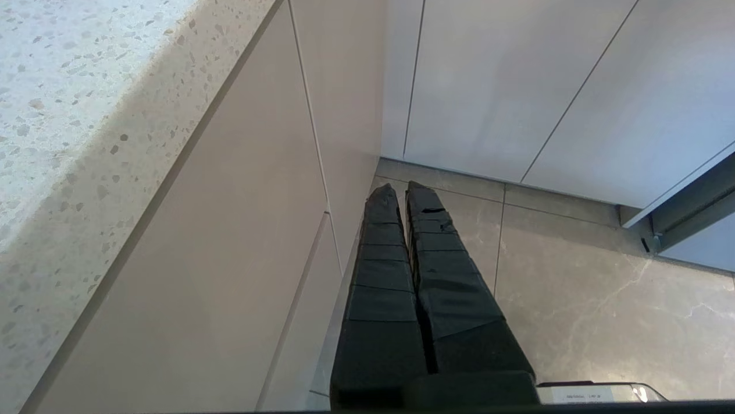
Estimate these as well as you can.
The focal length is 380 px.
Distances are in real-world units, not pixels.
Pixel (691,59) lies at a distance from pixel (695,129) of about 0.176 metres.
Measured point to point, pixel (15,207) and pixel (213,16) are 0.118 metres apart.
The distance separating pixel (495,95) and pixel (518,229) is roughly 0.373 metres.
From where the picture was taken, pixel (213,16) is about 0.180 metres away.
